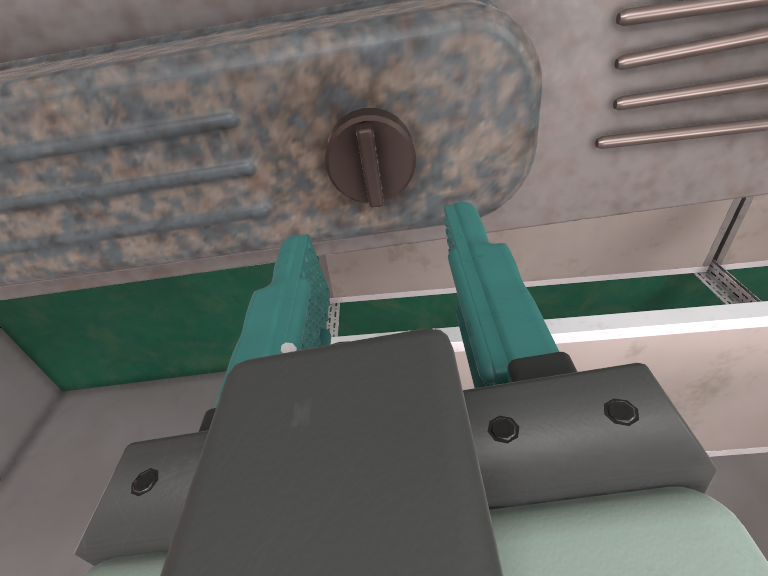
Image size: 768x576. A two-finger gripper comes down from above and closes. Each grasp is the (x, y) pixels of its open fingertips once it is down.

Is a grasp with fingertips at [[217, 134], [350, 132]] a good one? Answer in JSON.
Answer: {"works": false, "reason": "finger_hits_object"}

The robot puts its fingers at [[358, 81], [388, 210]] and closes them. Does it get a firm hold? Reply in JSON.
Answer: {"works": true}

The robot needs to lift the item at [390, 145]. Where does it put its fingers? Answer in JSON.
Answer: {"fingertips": [[306, 153], [434, 150]]}

